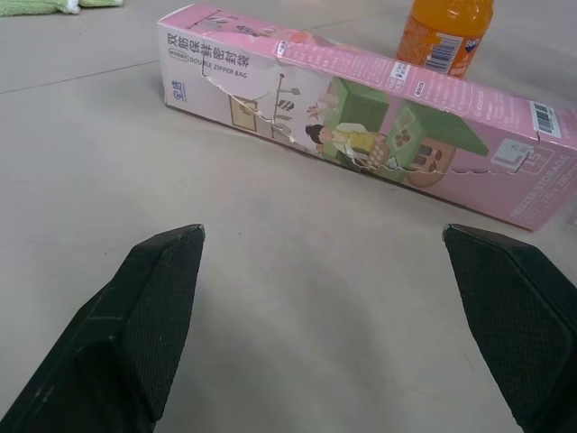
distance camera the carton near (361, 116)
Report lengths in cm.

19.6 cm

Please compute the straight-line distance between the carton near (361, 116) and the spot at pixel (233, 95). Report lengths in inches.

3.0 in

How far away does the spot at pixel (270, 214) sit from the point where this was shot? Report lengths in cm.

19.8 cm

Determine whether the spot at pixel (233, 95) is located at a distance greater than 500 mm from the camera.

no

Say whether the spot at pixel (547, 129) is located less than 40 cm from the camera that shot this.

yes

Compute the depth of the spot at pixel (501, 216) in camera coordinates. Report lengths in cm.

20.8 cm

